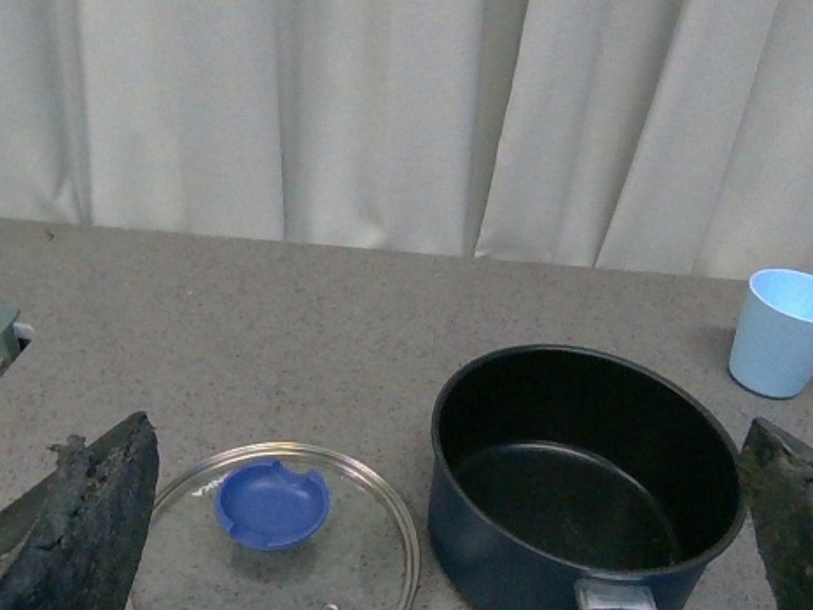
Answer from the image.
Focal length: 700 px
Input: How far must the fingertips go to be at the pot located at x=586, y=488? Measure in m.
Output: 0.384 metres
